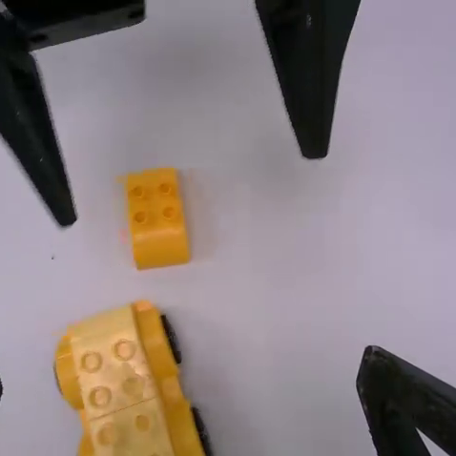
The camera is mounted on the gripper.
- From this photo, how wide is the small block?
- 3.2 cm.
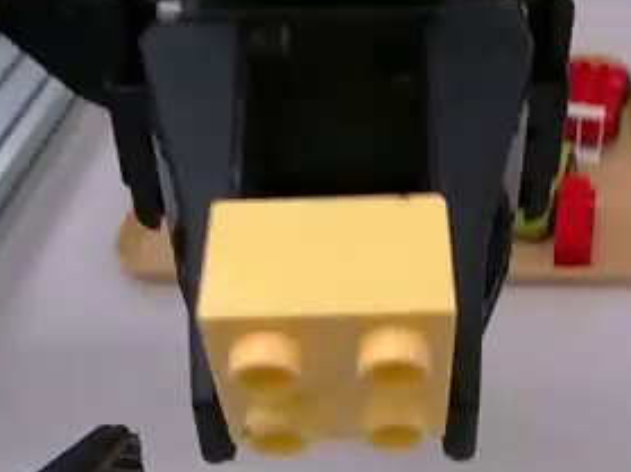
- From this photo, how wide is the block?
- 3.1 cm.
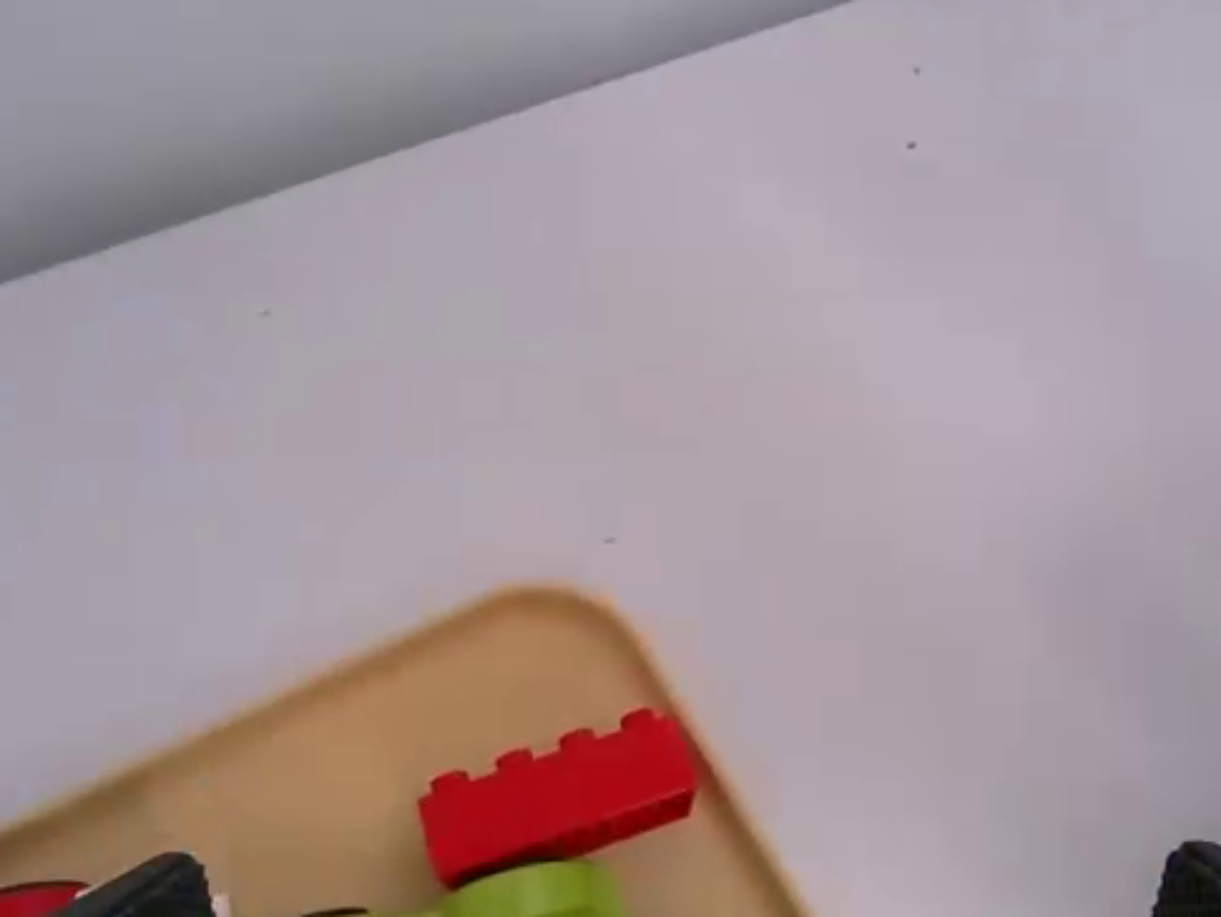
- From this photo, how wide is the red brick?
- 2.6 cm.
